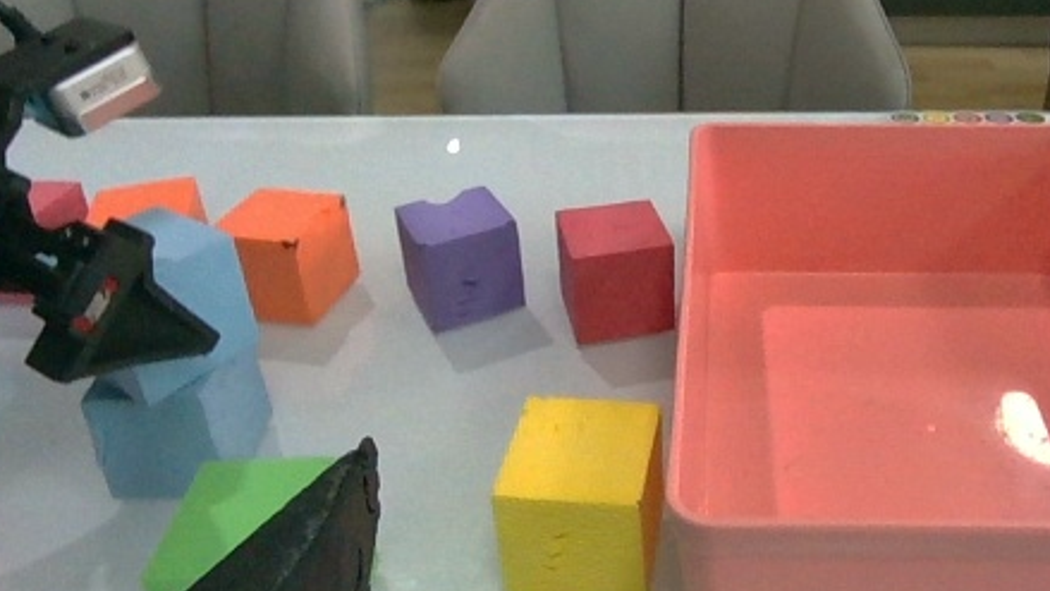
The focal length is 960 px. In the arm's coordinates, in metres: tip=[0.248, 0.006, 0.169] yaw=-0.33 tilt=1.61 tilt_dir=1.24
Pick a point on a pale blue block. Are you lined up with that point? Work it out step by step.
Pale blue block: pixel (202, 273)
Where the gripper would land if lowered straight down: below the image
Offset right in the image ≈ -0.217 m
Offset up in the image ≈ 0.291 m
Image right, in the arm's axes = (cos(yaw), sin(yaw)) = (cos(-0.33), sin(-0.33)) = (0.946, -0.324)
Image up, in the arm's axes = (-sin(yaw), cos(yaw)) = (0.324, 0.946)
Move = offset right * image right + offset up * image up = -0.217 * (0.946, -0.324) + 0.291 * (0.324, 0.946) = (-0.111, 0.346) m
New position = tip + move = (0.248, 0.006) + (-0.111, 0.346) = (0.137, 0.352) m
Distance to move = sqrt((-0.111)^2 + 0.346^2) = 0.363 m
Lined up (within 0.02 m)? 0.363 >= 0.02, so no
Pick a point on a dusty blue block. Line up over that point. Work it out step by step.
Dusty blue block: pixel (154, 446)
Where the gripper would land if lowered straight down: below the image
Offset right in the image ≈ -0.251 m
Offset up in the image ≈ 0.271 m
Image right, in the arm's axes = (cos(yaw), sin(yaw)) = (cos(-0.33), sin(-0.33)) = (0.946, -0.324)
Image up, in the arm's axes = (-sin(yaw), cos(yaw)) = (0.324, 0.946)
Move = offset right * image right + offset up * image up = -0.251 * (0.946, -0.324) + 0.271 * (0.324, 0.946) = (-0.150, 0.338) m
New position = tip + move = (0.248, 0.006) + (-0.150, 0.338) = (0.098, 0.344) m
Distance to move = sqrt((-0.150)^2 + 0.338^2) = 0.370 m
Lined up before the move (within 0.02 m)? 0.370 >= 0.02, so no
